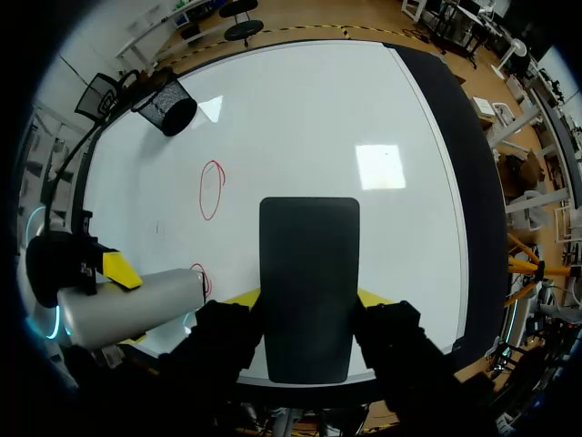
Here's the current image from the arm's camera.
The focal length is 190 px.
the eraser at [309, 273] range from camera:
3.7 inches
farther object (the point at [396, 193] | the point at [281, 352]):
the point at [396, 193]
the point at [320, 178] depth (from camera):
8.8 inches
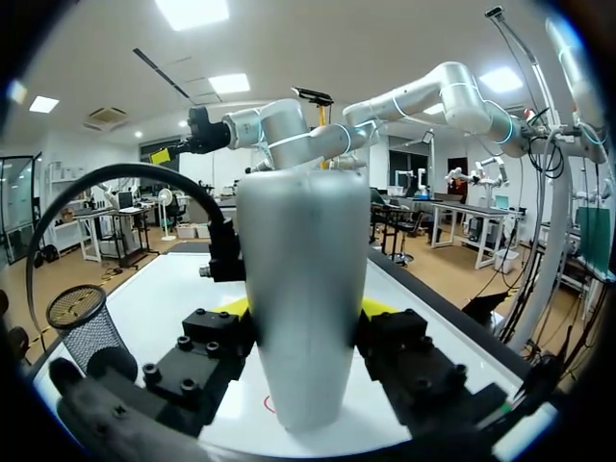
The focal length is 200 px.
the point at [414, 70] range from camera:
76.1 inches
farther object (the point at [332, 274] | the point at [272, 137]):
the point at [272, 137]
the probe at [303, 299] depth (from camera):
2.8 inches
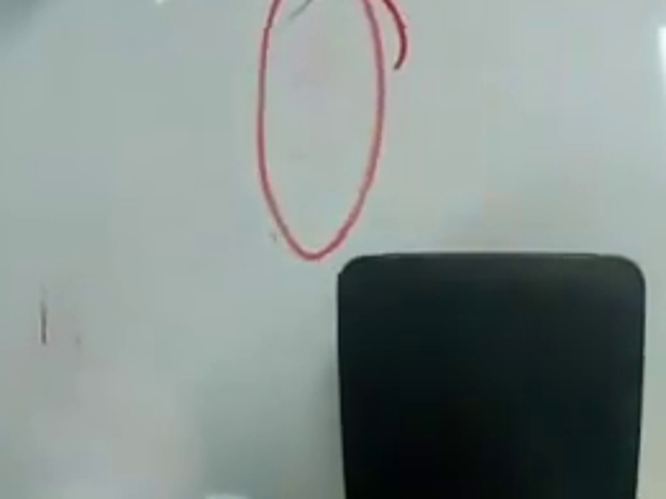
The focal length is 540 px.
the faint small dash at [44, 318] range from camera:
6.5 inches
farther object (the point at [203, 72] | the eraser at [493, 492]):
the point at [203, 72]
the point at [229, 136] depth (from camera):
5.6 inches
